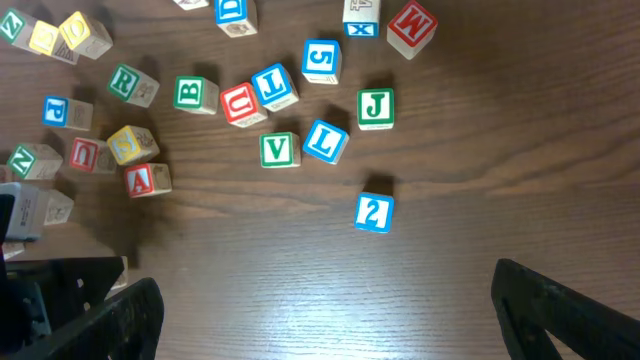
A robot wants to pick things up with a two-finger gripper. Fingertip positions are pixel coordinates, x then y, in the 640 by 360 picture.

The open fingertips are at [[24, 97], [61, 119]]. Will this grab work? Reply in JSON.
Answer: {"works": false, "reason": "finger_hits_object"}

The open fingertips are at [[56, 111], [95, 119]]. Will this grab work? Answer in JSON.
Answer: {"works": true}

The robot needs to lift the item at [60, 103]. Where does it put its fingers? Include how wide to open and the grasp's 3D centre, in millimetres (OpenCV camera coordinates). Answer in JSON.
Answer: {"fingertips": [[63, 145], [88, 85]], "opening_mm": 73, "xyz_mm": [-267, -69, 356]}

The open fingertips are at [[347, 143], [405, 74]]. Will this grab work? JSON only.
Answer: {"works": false, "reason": "blocked"}

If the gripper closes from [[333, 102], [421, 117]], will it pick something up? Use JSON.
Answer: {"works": true}

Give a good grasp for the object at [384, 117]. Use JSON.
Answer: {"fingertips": [[348, 113], [403, 111]]}

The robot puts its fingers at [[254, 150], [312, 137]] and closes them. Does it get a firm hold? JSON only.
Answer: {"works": false, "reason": "blocked"}

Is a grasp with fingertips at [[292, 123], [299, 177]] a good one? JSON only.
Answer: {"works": true}

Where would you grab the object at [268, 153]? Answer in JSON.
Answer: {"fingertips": [[282, 117], [287, 186]]}

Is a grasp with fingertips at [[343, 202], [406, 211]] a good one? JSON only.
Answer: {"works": true}

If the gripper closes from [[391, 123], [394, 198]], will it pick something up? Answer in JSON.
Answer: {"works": false, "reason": "finger_hits_object"}

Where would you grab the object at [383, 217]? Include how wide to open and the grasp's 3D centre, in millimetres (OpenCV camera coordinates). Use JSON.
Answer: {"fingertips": [[346, 205], [403, 215]], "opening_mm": 52, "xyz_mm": [52, 29, 296]}

